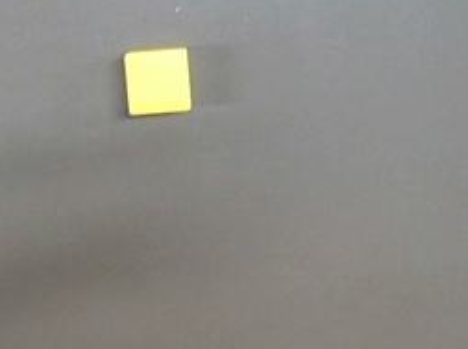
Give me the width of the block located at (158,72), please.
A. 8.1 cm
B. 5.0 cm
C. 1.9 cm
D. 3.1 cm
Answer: B
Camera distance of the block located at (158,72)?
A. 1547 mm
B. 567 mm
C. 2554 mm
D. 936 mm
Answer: B
